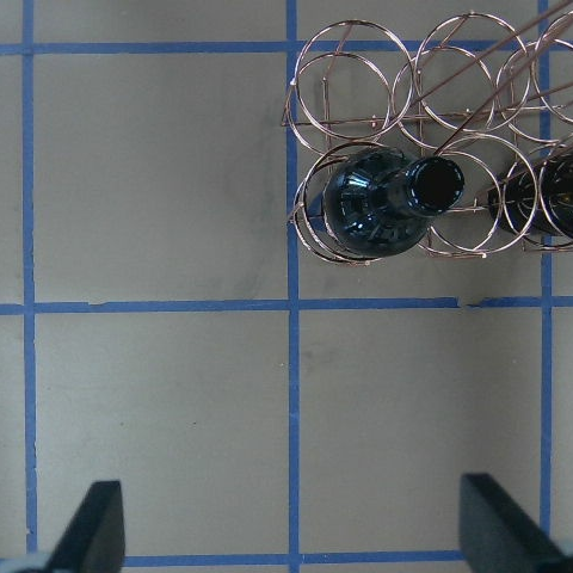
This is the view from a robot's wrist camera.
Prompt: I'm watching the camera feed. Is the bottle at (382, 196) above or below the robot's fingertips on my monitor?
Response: above

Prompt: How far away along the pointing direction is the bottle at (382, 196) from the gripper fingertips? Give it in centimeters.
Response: 16.3

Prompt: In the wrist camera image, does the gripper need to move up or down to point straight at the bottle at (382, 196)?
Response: up

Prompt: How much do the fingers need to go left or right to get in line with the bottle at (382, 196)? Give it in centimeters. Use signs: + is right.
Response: 6.5

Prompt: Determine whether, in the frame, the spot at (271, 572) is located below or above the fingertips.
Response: below

